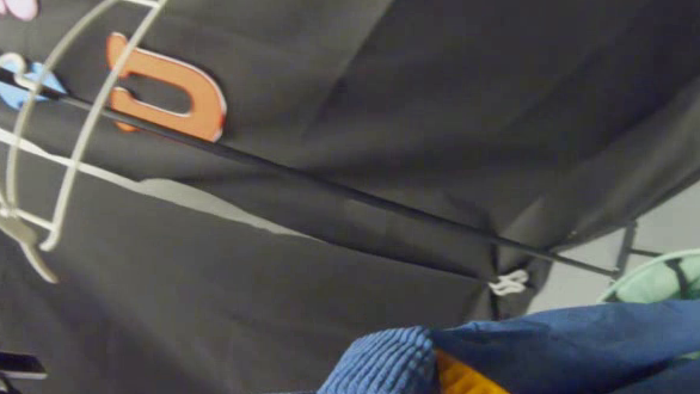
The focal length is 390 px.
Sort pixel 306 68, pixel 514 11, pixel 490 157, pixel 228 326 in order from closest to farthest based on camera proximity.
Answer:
pixel 514 11 → pixel 306 68 → pixel 490 157 → pixel 228 326

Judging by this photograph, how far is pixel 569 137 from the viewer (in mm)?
672

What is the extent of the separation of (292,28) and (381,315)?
783 mm

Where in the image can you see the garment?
[668,359]

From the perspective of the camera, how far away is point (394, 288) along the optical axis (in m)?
0.90

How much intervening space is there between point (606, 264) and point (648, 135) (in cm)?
44.3

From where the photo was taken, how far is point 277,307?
897mm

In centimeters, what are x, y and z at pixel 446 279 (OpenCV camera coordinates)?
(23.6, 23.5, 91.1)

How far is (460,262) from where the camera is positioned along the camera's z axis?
87.0 cm

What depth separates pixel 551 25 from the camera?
48.5 centimetres

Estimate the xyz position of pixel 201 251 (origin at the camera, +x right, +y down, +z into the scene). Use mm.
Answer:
(-319, 127, 766)

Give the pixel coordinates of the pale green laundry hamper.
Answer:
[692,272]

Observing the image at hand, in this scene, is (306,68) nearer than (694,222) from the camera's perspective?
Yes

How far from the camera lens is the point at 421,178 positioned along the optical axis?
2.323 feet

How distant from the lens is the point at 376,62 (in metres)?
0.56

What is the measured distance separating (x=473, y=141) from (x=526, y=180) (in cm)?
18.6

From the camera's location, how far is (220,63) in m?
0.57

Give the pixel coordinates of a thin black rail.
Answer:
(376, 203)

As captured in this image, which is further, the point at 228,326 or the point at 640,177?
the point at 228,326

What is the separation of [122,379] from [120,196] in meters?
0.61
